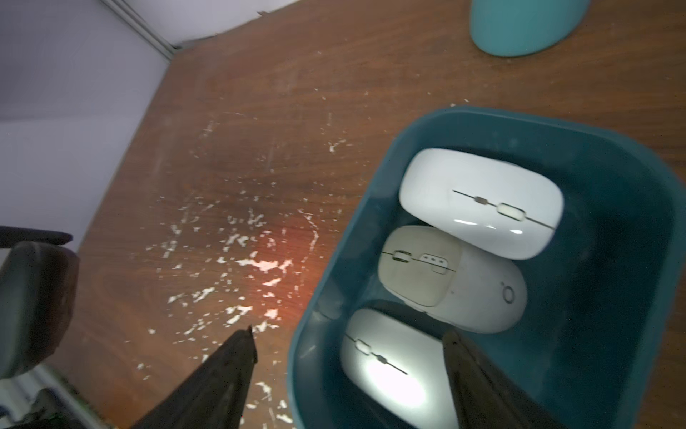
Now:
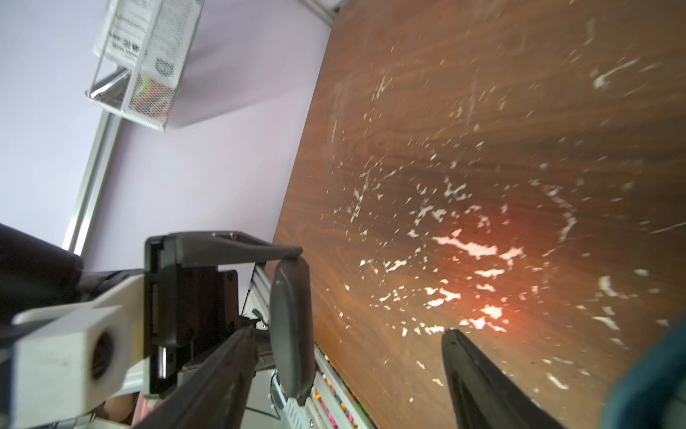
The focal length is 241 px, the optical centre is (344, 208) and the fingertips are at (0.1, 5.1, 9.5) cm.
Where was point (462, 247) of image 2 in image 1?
[256, 265]
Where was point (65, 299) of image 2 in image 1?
out of view
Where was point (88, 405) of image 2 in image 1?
out of view
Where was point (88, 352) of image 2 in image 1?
out of view
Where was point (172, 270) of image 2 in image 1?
out of view
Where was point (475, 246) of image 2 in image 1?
[264, 263]
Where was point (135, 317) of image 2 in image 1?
out of view
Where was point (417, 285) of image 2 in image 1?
[220, 308]
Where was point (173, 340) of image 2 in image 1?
out of view
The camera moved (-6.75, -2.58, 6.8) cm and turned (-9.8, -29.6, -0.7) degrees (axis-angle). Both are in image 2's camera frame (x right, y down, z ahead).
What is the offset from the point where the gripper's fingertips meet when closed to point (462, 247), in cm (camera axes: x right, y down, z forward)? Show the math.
Match in image 1: (256, 265)
Lens distortion: small
Without the rotation = (256, 265) rotated by (9.8, 29.6, 0.7) degrees = (385, 220)
Disparity in x = 385 - 462 = -77 px
Pixels from centre = 385 - 344 = 41 px
Depth = (focal length · move right - pixels from centre · move ahead) / disparity = (241 · (-6.75) - 41 · 6.8) / (-77) = (-1626.75 - 278.8) / (-77) = -1905.55 / (-77) = 24.7 cm
Right of the camera ≈ 12.2 cm
Down from the camera ≈ 3.7 cm
From the fingertips = (right, down, depth) - fingertips = (12.2, 3.7, 24.7) - (0.1, 5.1, 9.5) = (12.1, -1.4, 15.2) cm
Between the fingers? no
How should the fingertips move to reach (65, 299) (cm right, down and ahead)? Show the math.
Match in image 1: out of view, so can't triangulate
Depth by eye ≈ 16.0 cm
Right of the camera ≈ -18.6 cm
Down from the camera ≈ 5.7 cm
From the fingertips = (right, down, depth) - fingertips = (-18.6, 5.7, 16.0) - (0.1, 5.1, 9.5) = (-18.7, 0.6, 6.5) cm
Between the fingers? no
